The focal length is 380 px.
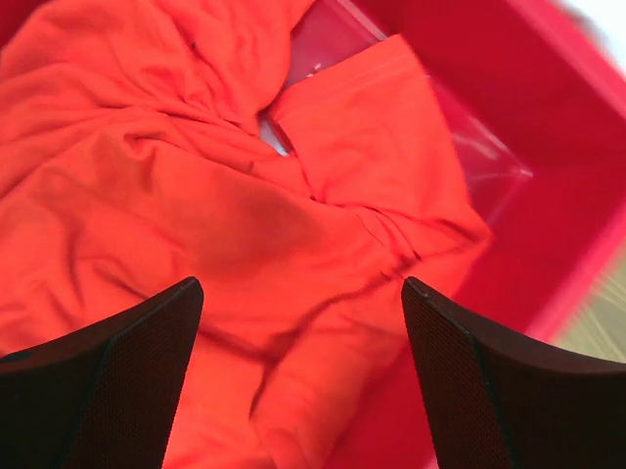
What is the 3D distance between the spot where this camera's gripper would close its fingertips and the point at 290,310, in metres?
0.069

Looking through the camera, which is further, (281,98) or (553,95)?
(281,98)

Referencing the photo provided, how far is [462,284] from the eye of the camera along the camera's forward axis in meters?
0.225

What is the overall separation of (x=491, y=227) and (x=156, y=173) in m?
0.196

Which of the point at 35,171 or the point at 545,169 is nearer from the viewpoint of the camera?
the point at 35,171

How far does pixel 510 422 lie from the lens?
0.067 m

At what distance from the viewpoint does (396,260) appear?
221 millimetres

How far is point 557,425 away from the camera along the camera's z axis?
0.055 m

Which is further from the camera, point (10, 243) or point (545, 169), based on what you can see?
point (545, 169)

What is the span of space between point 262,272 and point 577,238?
15.7 cm

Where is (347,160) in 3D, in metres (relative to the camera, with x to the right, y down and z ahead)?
(0.018, -0.044, 0.215)

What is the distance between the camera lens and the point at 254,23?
0.201 meters

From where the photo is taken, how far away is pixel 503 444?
70mm

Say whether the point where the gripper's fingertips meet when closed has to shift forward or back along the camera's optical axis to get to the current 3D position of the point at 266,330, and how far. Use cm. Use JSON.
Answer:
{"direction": "forward", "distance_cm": 6.4}

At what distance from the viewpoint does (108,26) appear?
193mm

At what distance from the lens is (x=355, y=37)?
217 mm

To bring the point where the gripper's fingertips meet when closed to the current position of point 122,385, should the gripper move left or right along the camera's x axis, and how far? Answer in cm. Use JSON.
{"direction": "left", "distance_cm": 4.0}

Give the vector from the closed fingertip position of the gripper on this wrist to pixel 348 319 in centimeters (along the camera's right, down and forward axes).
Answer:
(2.5, 2.7, 6.6)

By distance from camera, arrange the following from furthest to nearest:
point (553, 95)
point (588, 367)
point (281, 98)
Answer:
1. point (281, 98)
2. point (553, 95)
3. point (588, 367)

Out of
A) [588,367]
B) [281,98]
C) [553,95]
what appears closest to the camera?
[588,367]

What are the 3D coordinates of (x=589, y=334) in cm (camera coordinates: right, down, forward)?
(18.9, 6.6, 26.1)

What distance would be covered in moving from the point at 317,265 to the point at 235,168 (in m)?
0.070

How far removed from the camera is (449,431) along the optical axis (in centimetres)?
9.8

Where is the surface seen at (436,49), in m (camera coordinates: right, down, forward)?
(0.064, -0.101, 0.202)

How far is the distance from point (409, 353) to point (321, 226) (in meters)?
0.089

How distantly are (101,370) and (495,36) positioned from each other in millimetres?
197

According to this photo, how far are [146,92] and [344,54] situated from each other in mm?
111
